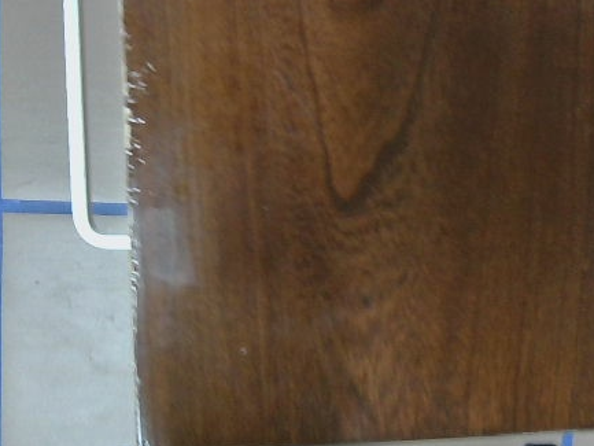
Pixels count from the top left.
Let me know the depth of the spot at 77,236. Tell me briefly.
489 millimetres.
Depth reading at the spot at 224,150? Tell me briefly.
292 millimetres.
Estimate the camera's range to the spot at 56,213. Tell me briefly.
The depth is 484 millimetres.
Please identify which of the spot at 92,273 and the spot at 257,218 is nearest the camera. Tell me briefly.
The spot at 257,218 sits closer.
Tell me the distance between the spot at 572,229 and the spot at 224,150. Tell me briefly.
Roughly 177 millimetres.
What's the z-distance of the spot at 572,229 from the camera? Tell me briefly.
Approximately 321 millimetres.
